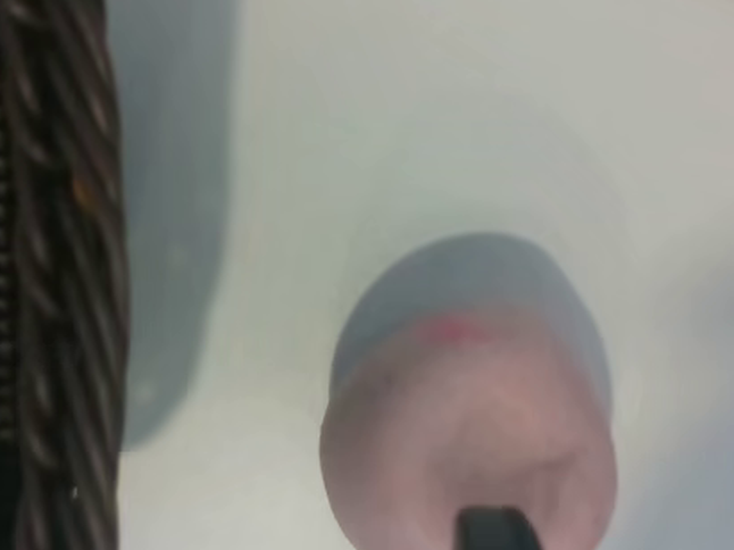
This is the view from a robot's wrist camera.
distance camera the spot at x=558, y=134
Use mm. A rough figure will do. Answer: 252 mm
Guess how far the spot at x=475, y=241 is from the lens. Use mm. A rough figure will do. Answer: 255 mm
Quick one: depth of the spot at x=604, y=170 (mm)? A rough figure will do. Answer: 253 mm
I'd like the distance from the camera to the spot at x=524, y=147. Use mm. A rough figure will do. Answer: 252 mm
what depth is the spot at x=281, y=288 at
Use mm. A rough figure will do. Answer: 257 mm
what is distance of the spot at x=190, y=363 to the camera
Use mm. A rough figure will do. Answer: 260 mm
